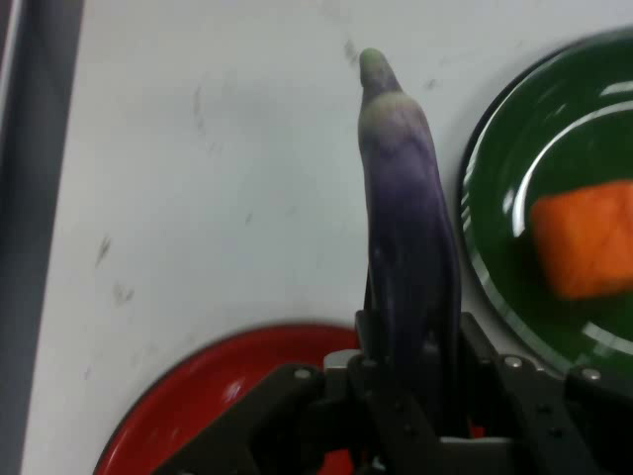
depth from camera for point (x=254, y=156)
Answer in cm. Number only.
40.0

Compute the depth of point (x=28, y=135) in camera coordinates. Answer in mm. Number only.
444

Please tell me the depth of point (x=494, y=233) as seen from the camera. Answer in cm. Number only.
34.3

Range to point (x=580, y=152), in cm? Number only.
35.4

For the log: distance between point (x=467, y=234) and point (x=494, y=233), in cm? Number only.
1.9

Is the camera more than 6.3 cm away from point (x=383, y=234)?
yes

